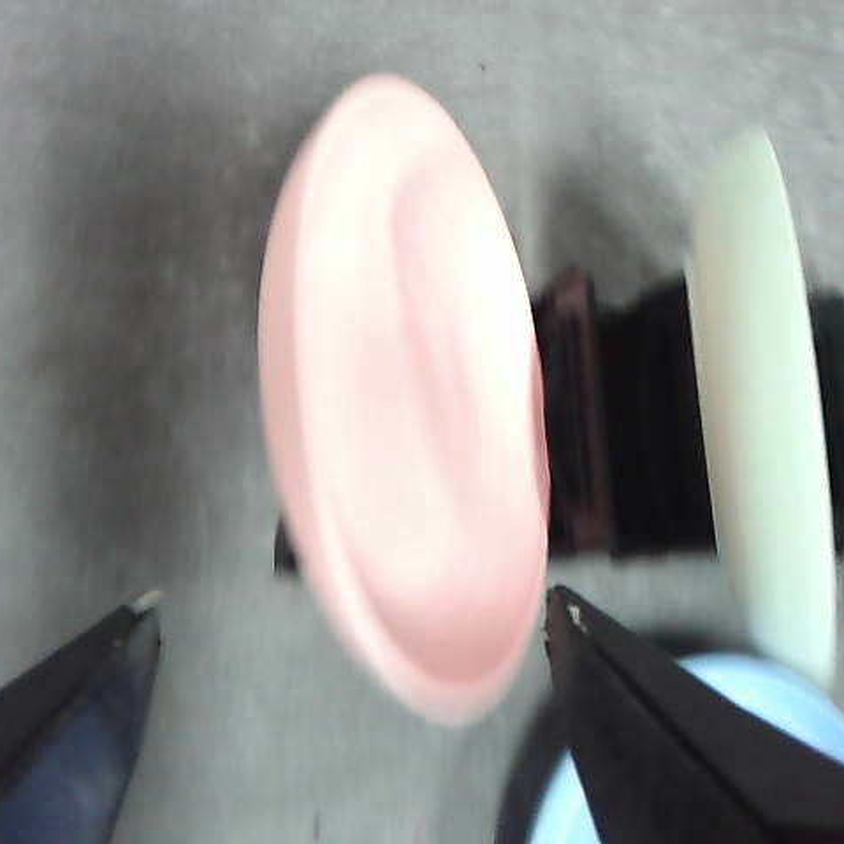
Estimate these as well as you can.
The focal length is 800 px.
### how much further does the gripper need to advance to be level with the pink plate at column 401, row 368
6.1 in

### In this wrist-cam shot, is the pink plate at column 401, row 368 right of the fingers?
yep

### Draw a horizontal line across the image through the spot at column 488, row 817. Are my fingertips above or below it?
above

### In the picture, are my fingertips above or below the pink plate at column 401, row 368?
below

